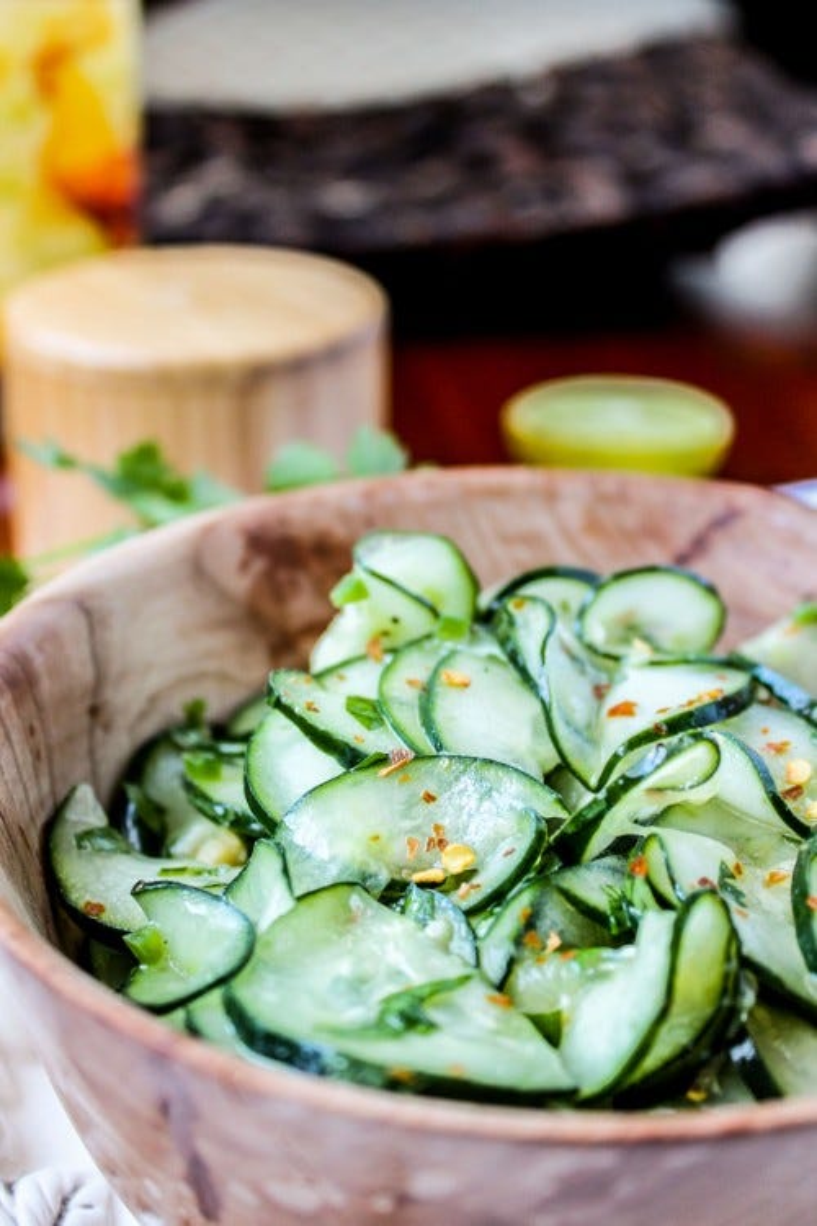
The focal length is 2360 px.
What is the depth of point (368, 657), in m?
0.472
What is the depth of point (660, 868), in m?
0.388
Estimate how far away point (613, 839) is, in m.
0.411
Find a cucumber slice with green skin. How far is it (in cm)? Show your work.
Location: (383, 1006)
Edges: (252, 960), (569, 1081)
Span in the image = √((569 − 252)² + (1081 − 960)²) = 339 px
Physical span ≈ 5.2 cm
Depth = focal length × physical span ÷ span in the image = 2360 × 5.2 ÷ 339 = 36.2 cm
